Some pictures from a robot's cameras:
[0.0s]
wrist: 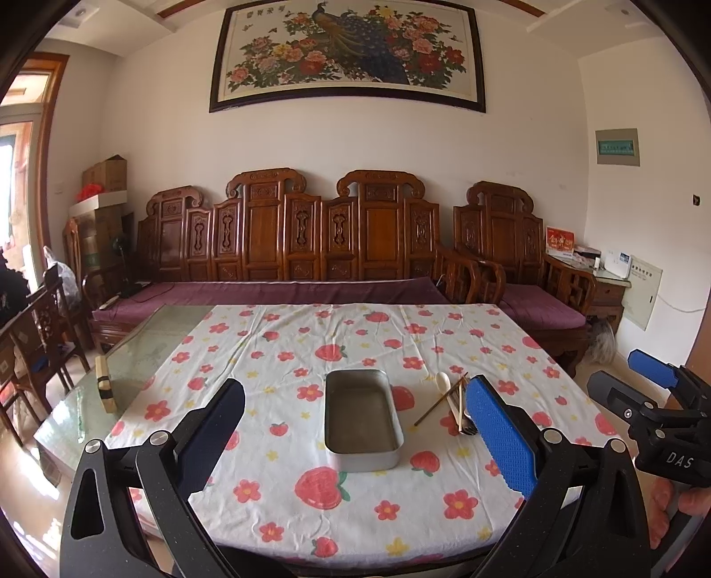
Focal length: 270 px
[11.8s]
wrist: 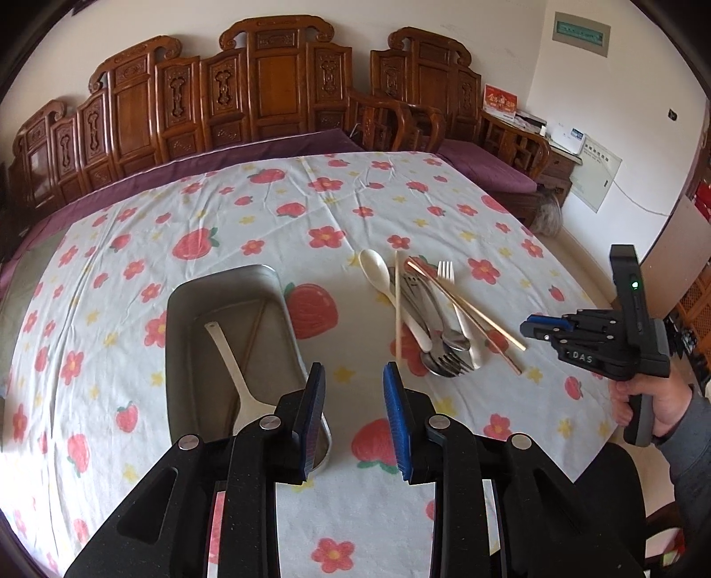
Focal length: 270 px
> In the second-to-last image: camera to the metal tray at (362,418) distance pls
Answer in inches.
~19.1 inches
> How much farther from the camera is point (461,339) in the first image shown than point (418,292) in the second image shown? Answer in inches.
16.4 inches
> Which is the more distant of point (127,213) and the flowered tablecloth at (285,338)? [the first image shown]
point (127,213)
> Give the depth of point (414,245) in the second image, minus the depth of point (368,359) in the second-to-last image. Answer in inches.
-10.5 inches
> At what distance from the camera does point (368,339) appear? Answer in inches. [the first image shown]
~29.9 inches
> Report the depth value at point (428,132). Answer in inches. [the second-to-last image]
~55.4 inches
